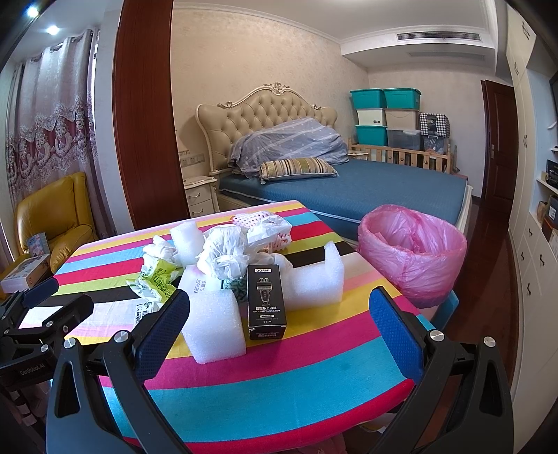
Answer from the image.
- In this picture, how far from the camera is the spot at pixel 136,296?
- 30.3 centimetres
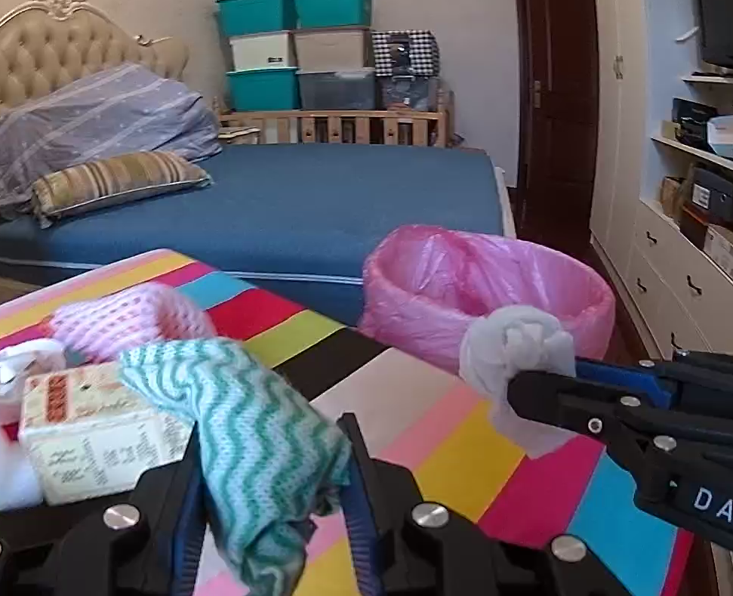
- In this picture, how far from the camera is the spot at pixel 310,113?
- 326.3 centimetres
